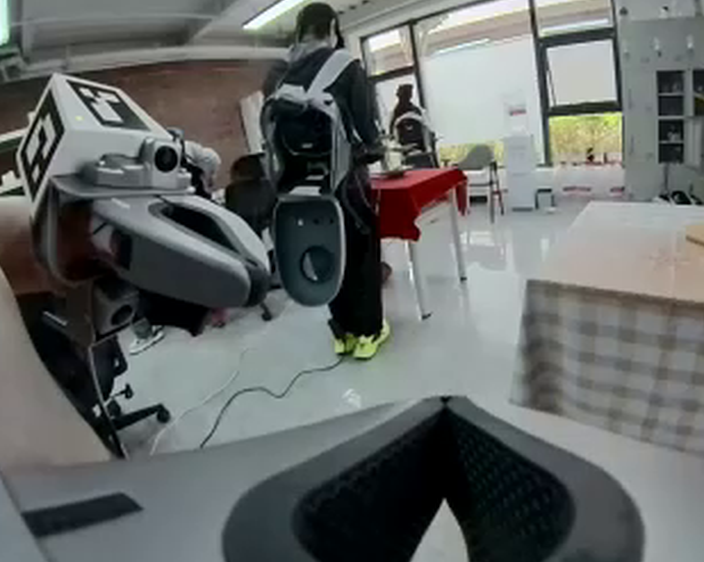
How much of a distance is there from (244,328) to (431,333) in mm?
1261

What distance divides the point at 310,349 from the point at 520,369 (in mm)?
1427

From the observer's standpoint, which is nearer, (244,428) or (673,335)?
(673,335)

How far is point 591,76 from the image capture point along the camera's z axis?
2674mm

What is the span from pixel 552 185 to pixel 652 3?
2205 mm

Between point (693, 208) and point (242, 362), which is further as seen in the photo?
point (242, 362)

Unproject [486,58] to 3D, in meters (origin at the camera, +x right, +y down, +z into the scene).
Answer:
(1.460, -2.638, 3.307)

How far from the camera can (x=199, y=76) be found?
3886 mm

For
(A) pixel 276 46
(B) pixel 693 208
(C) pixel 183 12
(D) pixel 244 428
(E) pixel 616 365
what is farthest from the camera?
(A) pixel 276 46

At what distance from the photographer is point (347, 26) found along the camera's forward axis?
3.911m

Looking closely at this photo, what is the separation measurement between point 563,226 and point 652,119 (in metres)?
1.374

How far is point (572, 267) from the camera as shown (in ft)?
1.988

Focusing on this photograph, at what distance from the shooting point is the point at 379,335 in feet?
6.116

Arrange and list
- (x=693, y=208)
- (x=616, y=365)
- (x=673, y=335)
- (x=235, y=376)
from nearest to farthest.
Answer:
(x=673, y=335)
(x=616, y=365)
(x=693, y=208)
(x=235, y=376)

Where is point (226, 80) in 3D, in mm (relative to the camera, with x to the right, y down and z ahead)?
(-1745, -2495, 4101)

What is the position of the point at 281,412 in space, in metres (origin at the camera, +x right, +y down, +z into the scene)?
(-0.328, 0.587, 1.566)

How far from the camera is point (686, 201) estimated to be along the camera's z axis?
1.975 m

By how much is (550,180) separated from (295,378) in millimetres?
3266

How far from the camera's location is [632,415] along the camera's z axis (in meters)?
0.558

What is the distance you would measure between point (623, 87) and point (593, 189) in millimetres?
1140

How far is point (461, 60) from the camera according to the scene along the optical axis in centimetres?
350.7

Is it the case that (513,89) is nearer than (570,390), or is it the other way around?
(570,390)

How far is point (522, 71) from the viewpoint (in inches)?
122.60
